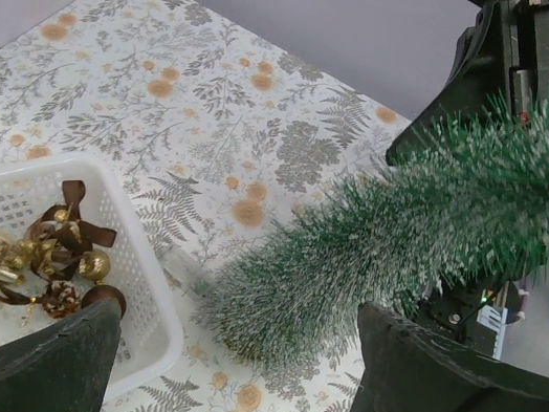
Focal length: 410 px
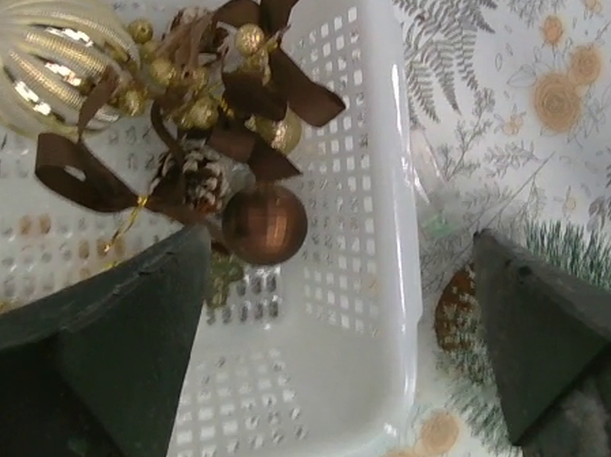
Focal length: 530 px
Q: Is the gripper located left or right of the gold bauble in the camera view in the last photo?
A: right
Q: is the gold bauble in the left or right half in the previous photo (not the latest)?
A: left
